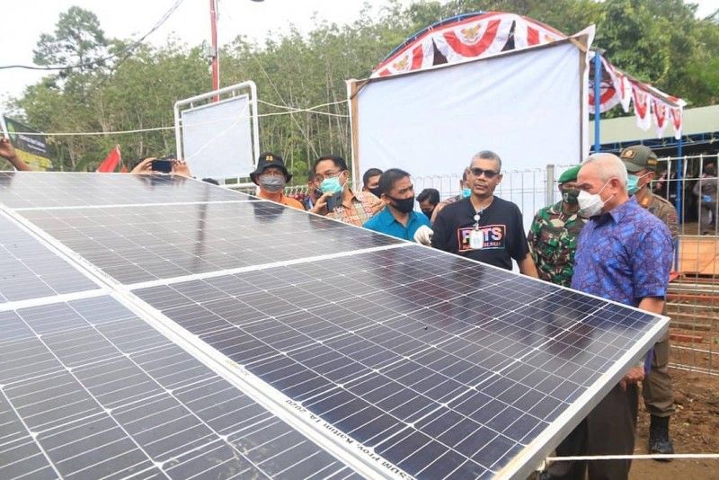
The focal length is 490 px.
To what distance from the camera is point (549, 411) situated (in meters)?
1.48

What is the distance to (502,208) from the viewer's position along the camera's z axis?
13.0ft

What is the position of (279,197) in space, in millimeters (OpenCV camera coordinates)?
(-842, -452, 5211)

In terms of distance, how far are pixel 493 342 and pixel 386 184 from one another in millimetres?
2609

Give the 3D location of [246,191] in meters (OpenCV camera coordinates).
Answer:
(-2.01, -0.87, 8.78)

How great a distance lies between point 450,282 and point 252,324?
1132mm

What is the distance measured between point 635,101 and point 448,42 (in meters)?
3.54

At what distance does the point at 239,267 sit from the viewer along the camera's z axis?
245cm

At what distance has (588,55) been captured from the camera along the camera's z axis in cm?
673

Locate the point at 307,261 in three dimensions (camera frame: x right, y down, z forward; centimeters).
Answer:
(-28, 11, 265)

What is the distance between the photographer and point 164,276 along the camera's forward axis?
222 centimetres

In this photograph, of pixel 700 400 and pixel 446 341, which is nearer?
pixel 446 341

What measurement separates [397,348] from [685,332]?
621 centimetres

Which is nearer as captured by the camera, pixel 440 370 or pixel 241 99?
pixel 440 370

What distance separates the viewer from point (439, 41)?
8.93m

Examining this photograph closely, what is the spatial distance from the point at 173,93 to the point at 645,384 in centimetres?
3082

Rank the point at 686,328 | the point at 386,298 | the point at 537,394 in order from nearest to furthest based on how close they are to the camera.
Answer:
1. the point at 537,394
2. the point at 386,298
3. the point at 686,328

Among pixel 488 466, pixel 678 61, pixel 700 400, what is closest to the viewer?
pixel 488 466

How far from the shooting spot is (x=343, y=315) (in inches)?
80.4

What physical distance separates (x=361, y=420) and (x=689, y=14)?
35.7 m

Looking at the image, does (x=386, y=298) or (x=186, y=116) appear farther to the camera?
(x=186, y=116)

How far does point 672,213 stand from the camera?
4789 mm

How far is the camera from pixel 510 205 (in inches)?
158
